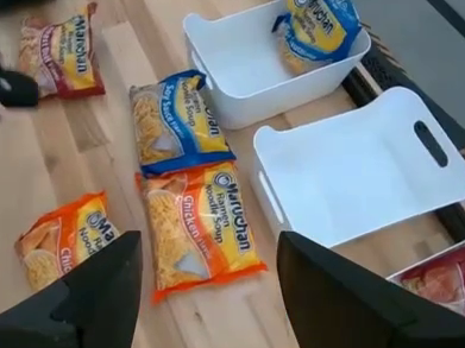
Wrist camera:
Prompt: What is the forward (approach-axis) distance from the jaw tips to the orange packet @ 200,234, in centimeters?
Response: 26.2 cm along the approach axis.

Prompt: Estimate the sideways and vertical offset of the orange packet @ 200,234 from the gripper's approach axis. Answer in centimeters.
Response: You'd move 1.3 cm to the right and 13.6 cm down.

